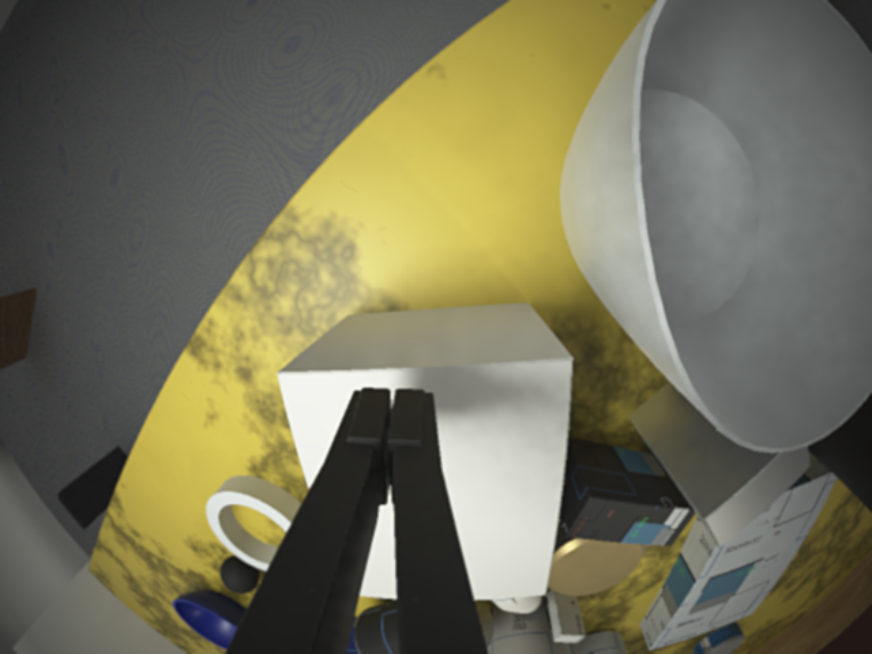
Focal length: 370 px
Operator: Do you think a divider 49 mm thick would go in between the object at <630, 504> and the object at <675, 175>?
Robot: yes
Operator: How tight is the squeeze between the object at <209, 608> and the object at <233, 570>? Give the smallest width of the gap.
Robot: 77 mm
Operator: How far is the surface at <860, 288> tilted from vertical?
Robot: 5 degrees
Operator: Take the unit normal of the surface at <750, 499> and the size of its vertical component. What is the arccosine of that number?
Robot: 0 degrees
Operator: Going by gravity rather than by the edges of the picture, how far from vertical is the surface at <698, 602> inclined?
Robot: 90 degrees
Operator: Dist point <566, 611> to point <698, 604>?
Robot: 150 mm
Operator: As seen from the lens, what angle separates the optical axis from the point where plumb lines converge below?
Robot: 16 degrees
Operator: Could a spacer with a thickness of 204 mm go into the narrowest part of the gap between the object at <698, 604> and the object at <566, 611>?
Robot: no
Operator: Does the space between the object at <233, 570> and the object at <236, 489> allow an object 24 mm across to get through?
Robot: no
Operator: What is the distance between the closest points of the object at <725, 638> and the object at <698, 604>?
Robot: 104 mm
